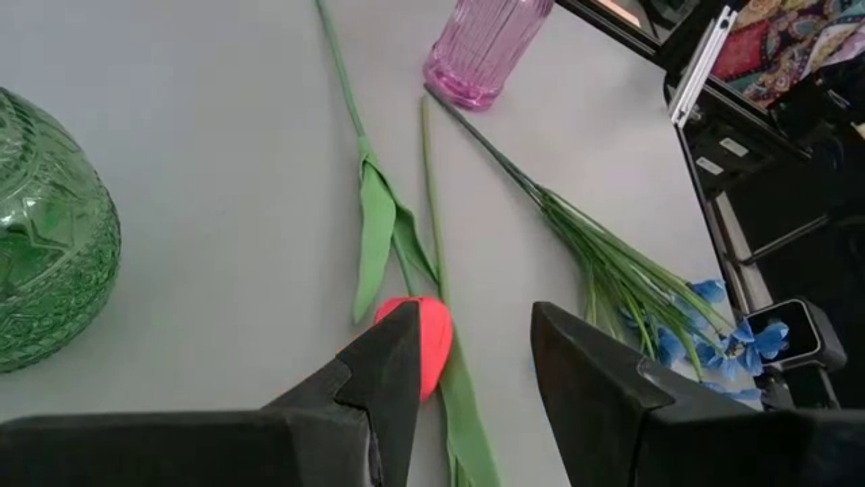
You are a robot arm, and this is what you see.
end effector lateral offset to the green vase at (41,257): Left by 110 mm.
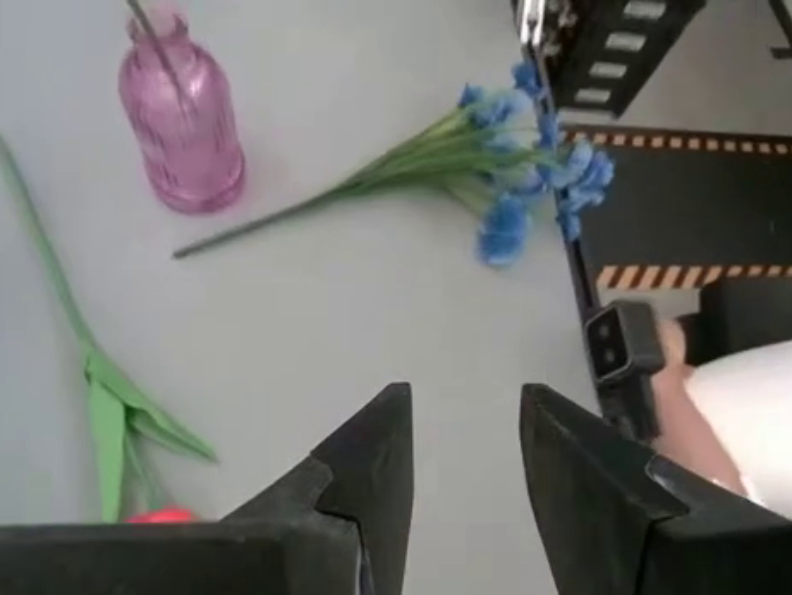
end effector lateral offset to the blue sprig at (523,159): Right by 64 mm.
